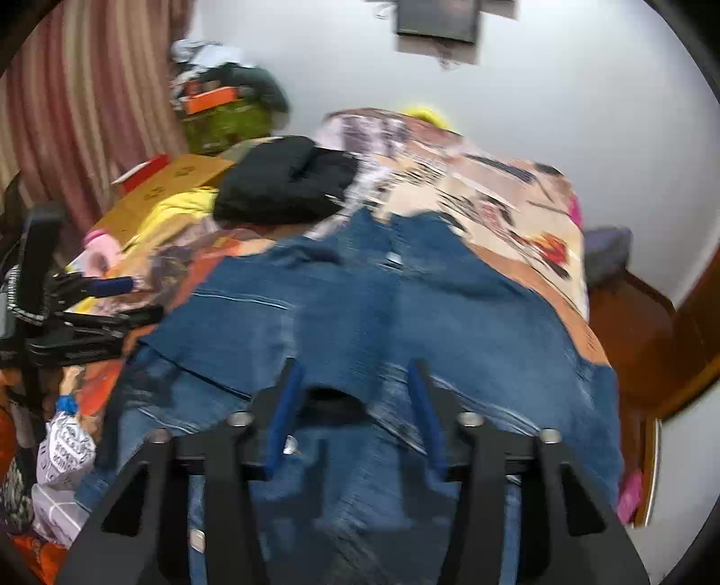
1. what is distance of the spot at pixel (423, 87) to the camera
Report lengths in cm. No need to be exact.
Depth: 109 centimetres.
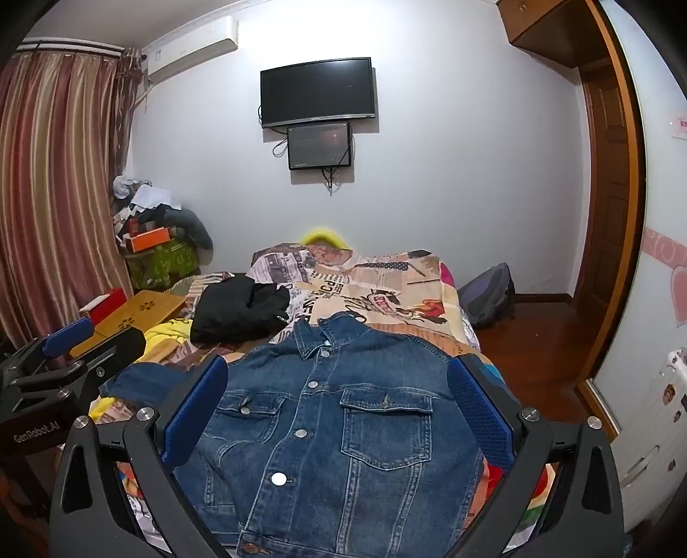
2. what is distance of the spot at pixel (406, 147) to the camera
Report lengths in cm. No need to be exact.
Depth: 146 centimetres.
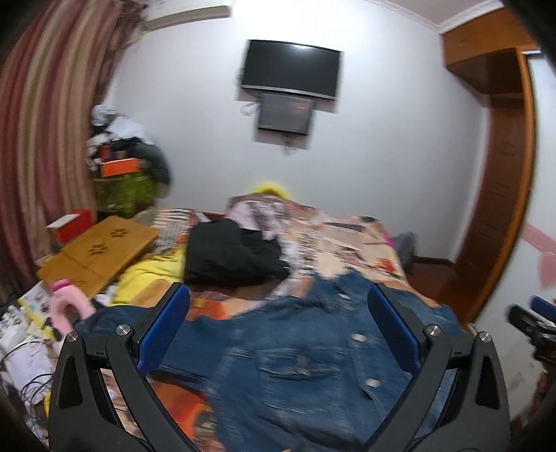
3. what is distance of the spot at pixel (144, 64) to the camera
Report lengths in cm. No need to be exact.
Depth: 123 centimetres.
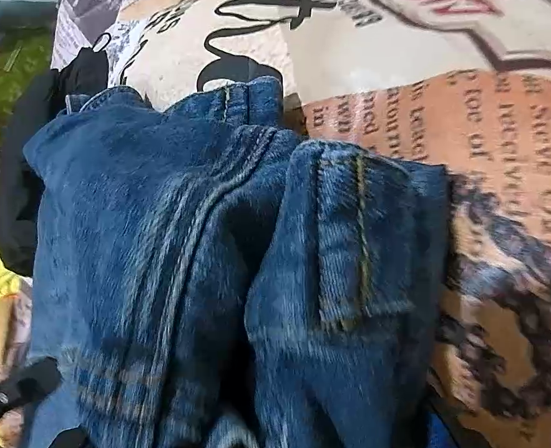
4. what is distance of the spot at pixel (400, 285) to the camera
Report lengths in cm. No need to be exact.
Depth: 9 centimetres.
